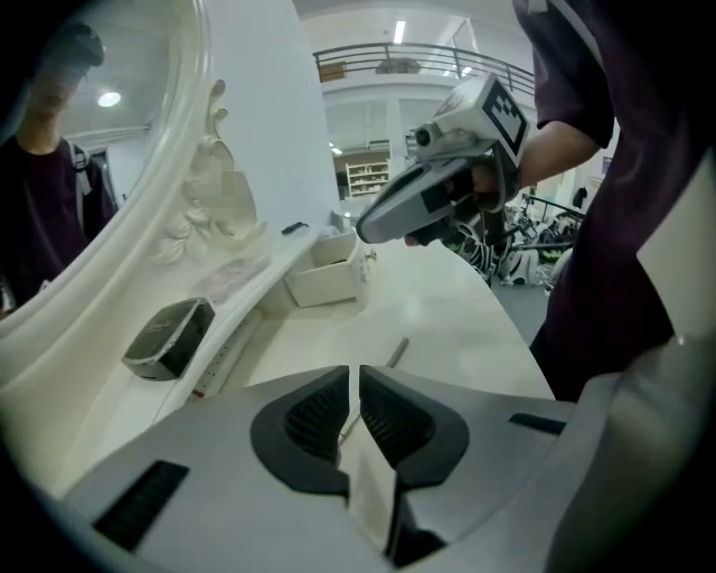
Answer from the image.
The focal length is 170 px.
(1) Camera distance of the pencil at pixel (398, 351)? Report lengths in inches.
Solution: Approximately 6.9 in
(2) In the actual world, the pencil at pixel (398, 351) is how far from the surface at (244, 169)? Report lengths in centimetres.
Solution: Approximately 46.9 cm
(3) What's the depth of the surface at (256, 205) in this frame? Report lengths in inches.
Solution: Approximately 14.1 in
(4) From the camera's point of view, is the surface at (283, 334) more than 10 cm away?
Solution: Yes
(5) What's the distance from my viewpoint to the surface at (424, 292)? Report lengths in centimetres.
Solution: Approximately 25.4 cm
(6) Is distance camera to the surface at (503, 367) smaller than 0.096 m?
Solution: No
